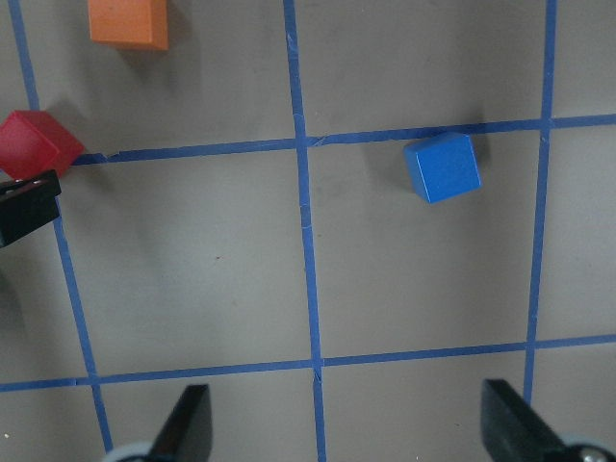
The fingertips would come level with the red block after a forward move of 23.0 centimeters.
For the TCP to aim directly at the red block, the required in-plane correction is 24.4 centimeters to the left and 10.6 centimeters up.
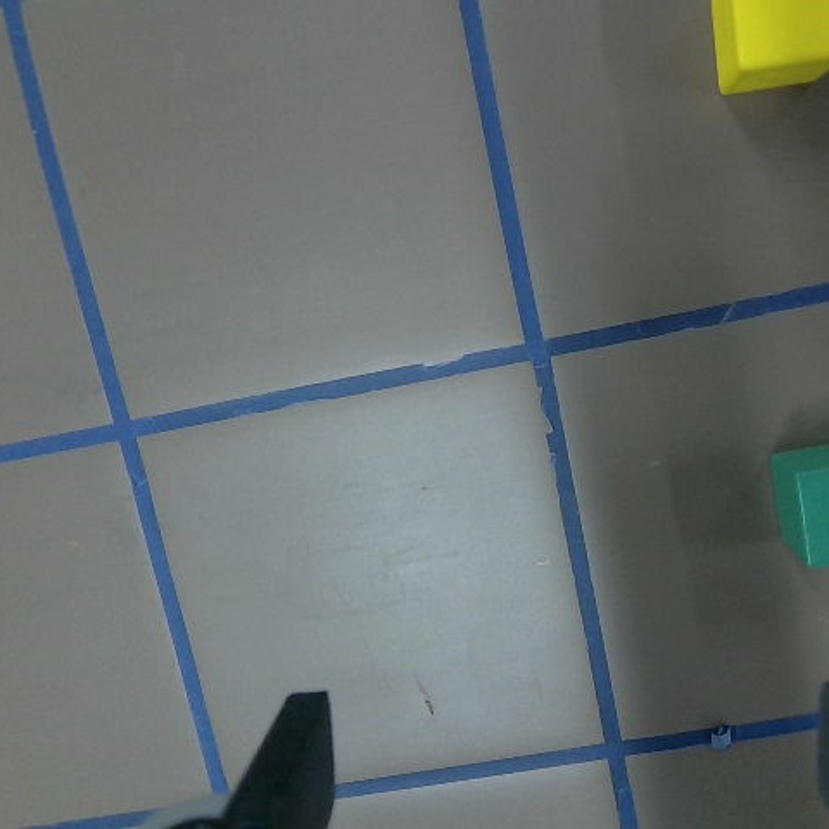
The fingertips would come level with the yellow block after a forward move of 22.2 centimeters.
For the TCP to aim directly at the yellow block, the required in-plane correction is 10.3 centimeters to the right and 20.1 centimeters up.
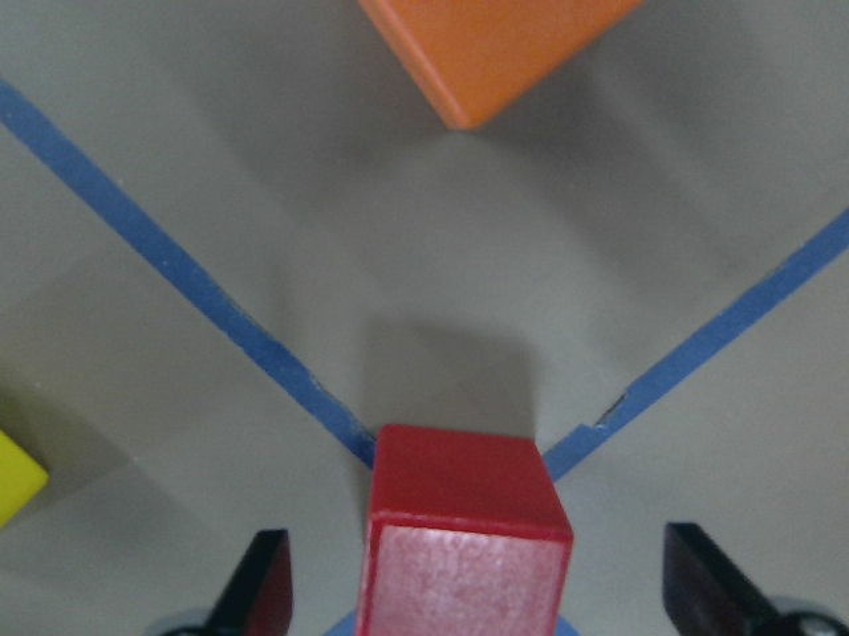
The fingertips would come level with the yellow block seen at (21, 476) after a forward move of 2.3 centimeters.
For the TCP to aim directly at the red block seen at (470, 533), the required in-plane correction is 0.2 centimeters to the left and 0.9 centimeters up.
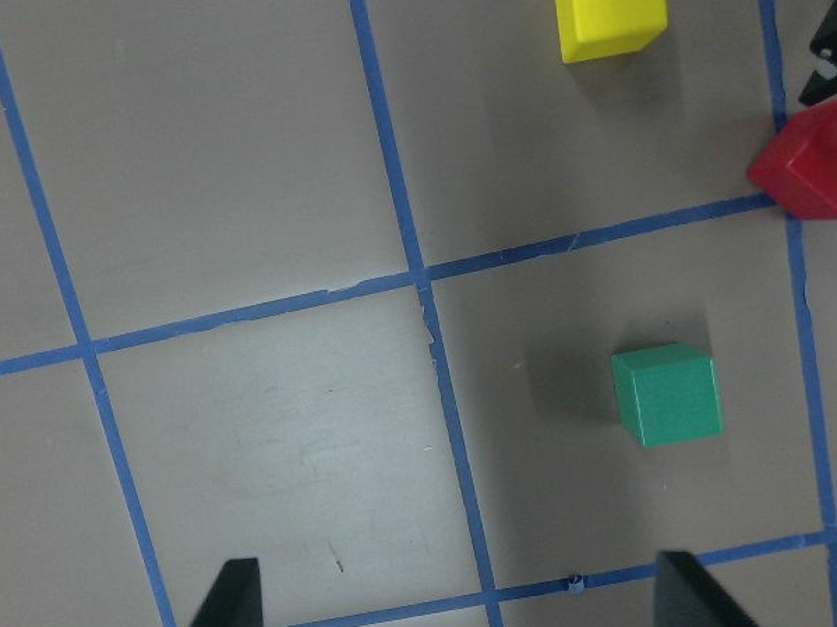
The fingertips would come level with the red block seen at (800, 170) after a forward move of 21.9 centimeters.
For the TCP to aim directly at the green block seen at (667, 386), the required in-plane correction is 14.4 centimeters to the right and 0.2 centimeters up.
